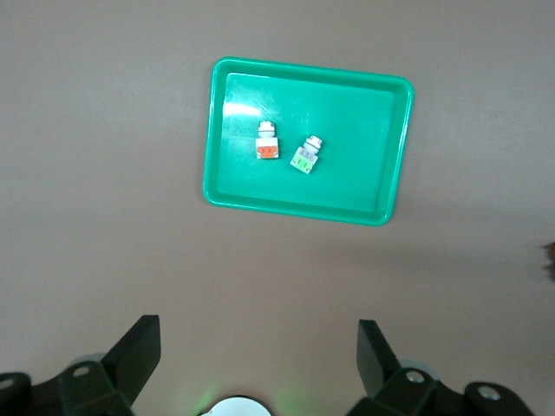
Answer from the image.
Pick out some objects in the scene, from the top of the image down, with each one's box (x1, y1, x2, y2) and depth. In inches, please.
- green plastic tray: [203, 57, 414, 225]; 23.1 in
- small white bottle: [256, 121, 278, 159]; 22.5 in
- small white bottle: [291, 135, 322, 174]; 22.6 in

